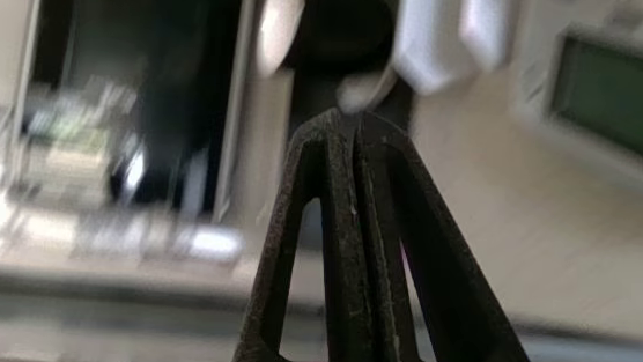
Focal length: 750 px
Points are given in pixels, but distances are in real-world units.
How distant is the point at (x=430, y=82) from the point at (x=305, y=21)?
12.9 centimeters
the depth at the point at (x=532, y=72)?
42.4 centimeters
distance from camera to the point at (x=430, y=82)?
53.2 centimeters
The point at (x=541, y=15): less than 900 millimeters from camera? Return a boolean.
true
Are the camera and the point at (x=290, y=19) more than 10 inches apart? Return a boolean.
true
